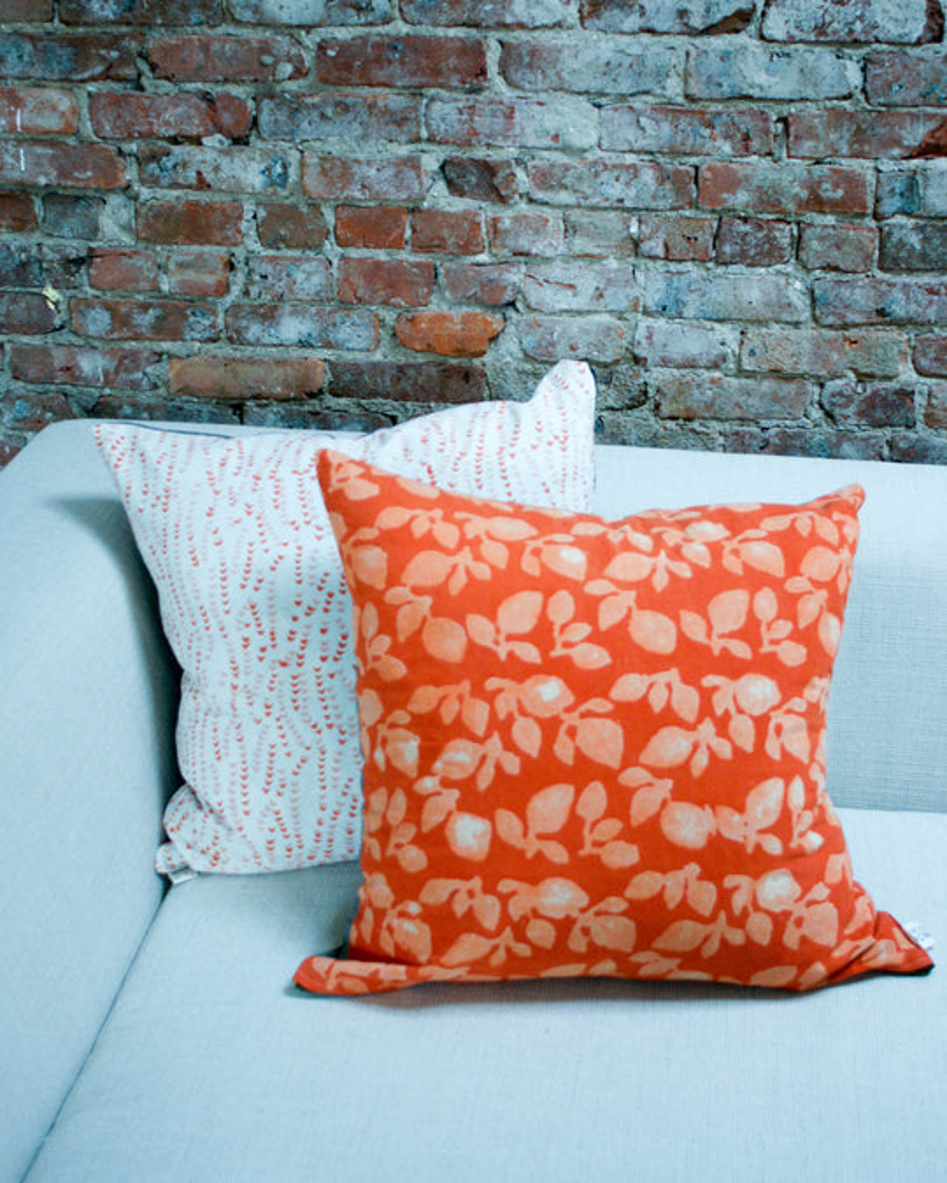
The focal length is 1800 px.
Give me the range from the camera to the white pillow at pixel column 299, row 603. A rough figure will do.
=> 1.7 meters
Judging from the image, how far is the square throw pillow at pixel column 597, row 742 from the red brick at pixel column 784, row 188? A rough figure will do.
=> 0.8 meters
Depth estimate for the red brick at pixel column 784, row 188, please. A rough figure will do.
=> 2.0 meters
